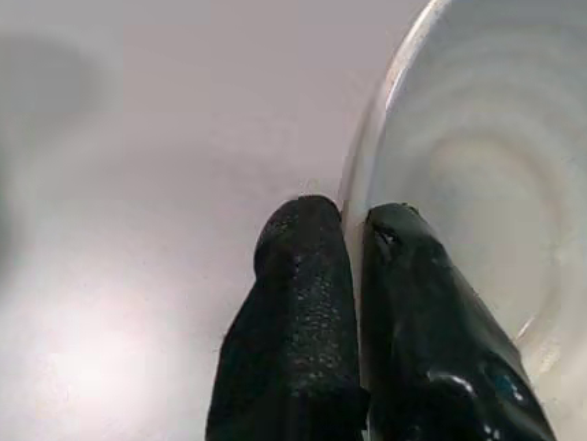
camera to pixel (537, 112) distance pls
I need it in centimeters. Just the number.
15.1
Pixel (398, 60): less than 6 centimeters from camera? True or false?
false
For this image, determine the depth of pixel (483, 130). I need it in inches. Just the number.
5.8
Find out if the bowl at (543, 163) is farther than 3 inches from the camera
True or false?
true
